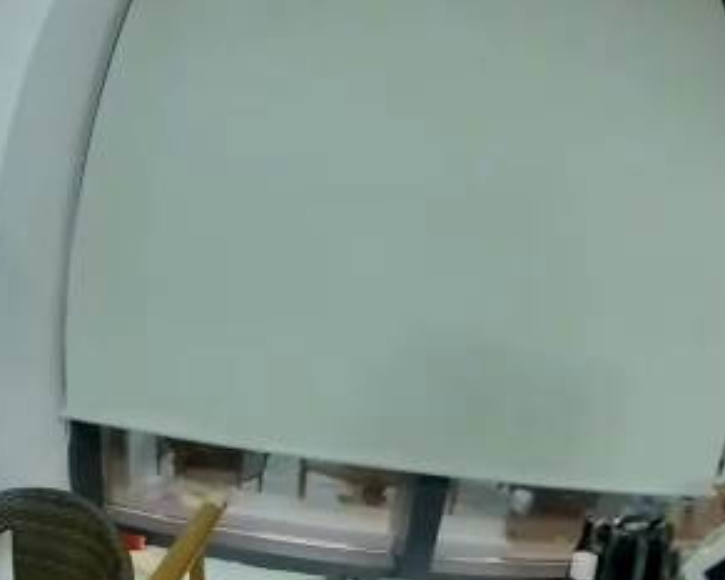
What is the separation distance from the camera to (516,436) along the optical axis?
740mm

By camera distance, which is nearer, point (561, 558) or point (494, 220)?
point (494, 220)

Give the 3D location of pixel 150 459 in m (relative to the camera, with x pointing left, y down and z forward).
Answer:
(0.695, 0.520, 1.026)

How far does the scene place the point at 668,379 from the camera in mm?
769

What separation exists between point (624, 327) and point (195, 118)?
106.3 centimetres

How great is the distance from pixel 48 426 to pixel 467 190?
107.7cm

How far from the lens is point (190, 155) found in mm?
794

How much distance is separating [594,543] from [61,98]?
1640mm

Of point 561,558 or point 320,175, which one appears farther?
point 561,558

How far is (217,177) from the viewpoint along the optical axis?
0.788 m

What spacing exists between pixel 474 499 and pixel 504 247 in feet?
2.597

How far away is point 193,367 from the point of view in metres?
0.742

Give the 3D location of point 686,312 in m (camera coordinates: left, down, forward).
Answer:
(-0.803, 0.009, 0.791)

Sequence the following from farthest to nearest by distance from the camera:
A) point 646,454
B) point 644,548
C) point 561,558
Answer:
1. point 561,558
2. point 646,454
3. point 644,548

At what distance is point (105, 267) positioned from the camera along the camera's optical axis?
76.3cm

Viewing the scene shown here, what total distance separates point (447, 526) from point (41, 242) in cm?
132.9

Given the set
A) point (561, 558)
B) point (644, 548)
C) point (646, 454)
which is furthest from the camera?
point (561, 558)

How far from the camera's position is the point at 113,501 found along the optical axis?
0.872m

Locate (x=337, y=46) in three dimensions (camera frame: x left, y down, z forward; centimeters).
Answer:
(5.1, -55.9, 83.0)

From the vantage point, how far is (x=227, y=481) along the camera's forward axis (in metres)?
1.014

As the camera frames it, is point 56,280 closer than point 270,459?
Yes

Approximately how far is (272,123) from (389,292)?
44.1 cm

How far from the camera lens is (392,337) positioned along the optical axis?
2.484 feet
